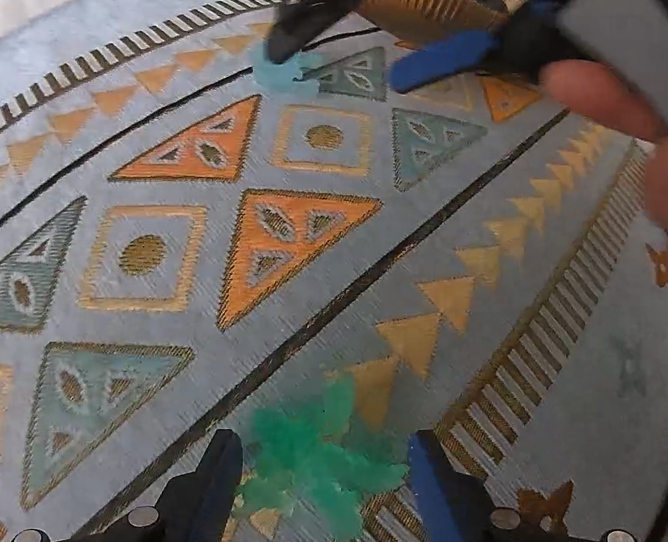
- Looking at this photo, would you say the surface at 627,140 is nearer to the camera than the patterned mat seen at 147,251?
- no
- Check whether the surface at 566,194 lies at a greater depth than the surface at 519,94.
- no
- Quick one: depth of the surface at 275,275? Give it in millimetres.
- 149 mm
